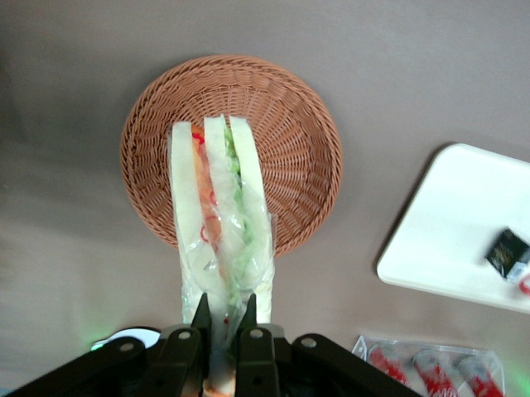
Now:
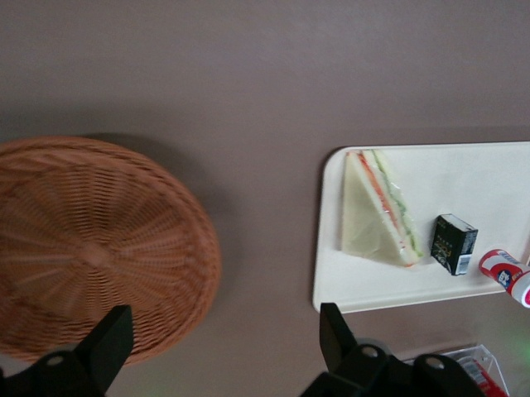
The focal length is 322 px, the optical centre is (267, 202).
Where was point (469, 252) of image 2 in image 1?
[526, 262]
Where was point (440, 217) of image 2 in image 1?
[508, 228]
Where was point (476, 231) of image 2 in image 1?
out of view
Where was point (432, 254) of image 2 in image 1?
[488, 257]
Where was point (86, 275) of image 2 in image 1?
hidden
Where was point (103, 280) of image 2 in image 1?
hidden
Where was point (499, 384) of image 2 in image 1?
[499, 387]
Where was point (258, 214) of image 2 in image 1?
[367, 177]
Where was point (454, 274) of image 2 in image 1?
[505, 276]
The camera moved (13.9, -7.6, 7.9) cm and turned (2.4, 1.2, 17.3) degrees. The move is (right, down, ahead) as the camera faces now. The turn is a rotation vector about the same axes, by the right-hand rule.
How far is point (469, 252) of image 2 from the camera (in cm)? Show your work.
In image 1: (526, 262)
Lens distortion: small
Without the rotation = (526, 262) rotated by (-2.4, -1.2, -17.3) degrees = (524, 197)
Disparity in x = 524 − 469 = 55 px
Pixels from centre = 524 − 267 = 257 px
Depth = (focal length × move right − pixels from centre × move ahead) / disparity = (322 × 13.9 − 257 × 7.9) / 55 = (4475.8 − 2030.3) / 55 = 2445.5 / 55 = 44.5 cm
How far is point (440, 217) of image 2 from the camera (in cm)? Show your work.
In image 1: (508, 228)
Lens distortion: small
Without the rotation = (508, 228) rotated by (-2.4, -1.2, -17.3) degrees = (497, 170)
Disparity in x = 497 − 440 = 57 px
Pixels from centre = 497 − 267 = 230 px
Depth = (focal length × move right − pixels from centre × move ahead) / disparity = (322 × 13.9 − 230 × 7.9) / 57 = (4475.8 − 1817) / 57 = 2658.8 / 57 = 46.6 cm
